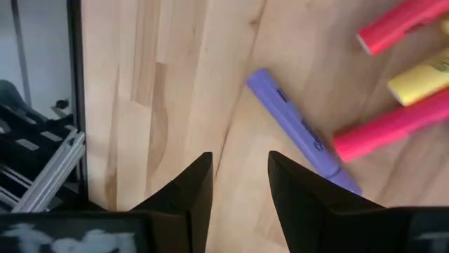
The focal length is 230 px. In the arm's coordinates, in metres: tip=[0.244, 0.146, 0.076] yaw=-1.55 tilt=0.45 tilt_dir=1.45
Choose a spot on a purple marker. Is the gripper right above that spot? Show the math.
Purple marker: pixel (298, 133)
Where the gripper would land: (281, 123)
Gap right in the image: about 0.014 m
Gap up in the image: about -0.006 m
Image right, in the arm's axes = (cos(yaw), sin(yaw)) = (cos(-1.55), sin(-1.55)) = (0.021, -1.000)
Image up, in the arm's axes = (-sin(yaw), cos(yaw)) = (1.000, 0.021)
Move = gap right * image right + gap up * image up = 0.014 * (0.021, -1.000) + (-0.006) * (1.000, 0.021) = (-0.006, -0.014) m
Target = tip + move = (0.244, 0.146) + (-0.006, -0.014) = (0.238, 0.132) m
Length of the move = sqrt((-0.006)^2 + (-0.014)^2) = 0.015 m
Lined up (within 0.02 m)? 0.015 < 0.02, so yes
